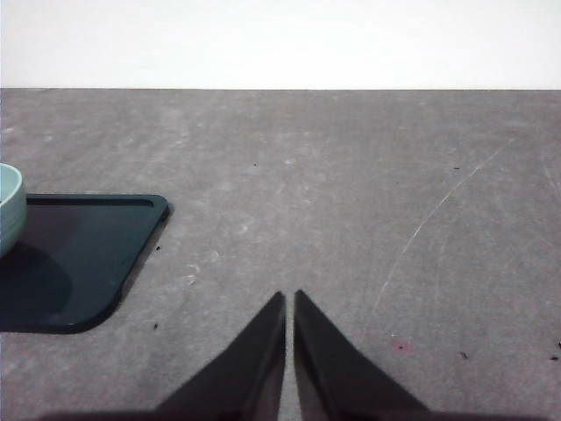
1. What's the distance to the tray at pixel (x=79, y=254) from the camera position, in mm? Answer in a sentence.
The tray at pixel (x=79, y=254) sits about 319 millimetres away.
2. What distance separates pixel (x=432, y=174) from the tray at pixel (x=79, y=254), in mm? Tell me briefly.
About 347 millimetres.
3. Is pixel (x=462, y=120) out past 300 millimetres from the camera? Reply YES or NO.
YES.
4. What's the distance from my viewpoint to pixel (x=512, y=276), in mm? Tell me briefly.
About 293 millimetres.
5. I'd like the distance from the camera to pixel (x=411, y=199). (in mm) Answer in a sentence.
I'd estimate 383 millimetres.
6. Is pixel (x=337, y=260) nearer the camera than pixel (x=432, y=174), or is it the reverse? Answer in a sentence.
That's pixel (x=337, y=260).
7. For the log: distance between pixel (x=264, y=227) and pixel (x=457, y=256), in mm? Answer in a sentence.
It's about 161 millimetres.
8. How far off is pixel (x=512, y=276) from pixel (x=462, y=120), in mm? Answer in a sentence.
It's about 315 millimetres.
